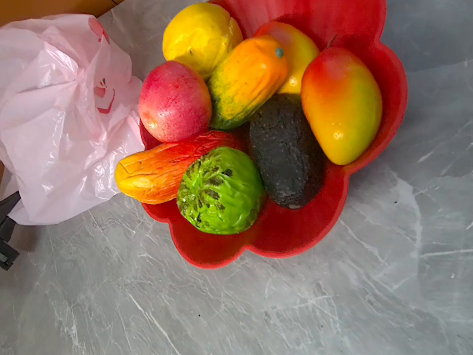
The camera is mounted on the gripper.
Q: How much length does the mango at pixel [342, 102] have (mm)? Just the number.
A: 70
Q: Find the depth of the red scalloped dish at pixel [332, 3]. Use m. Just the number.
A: 0.268
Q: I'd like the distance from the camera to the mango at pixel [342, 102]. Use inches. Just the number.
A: 8.4
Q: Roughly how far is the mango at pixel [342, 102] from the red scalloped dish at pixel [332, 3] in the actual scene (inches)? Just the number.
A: 4.1
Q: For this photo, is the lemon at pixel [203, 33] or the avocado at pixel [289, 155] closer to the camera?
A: avocado
